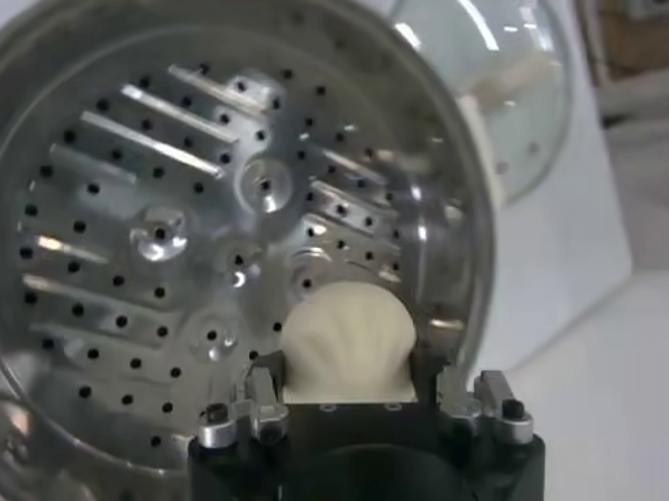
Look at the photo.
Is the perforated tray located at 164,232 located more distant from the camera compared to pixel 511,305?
no
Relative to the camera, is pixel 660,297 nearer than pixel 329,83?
no
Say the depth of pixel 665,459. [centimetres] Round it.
42
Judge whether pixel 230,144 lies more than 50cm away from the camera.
no
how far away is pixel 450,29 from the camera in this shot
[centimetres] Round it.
52
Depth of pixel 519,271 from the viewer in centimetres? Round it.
58
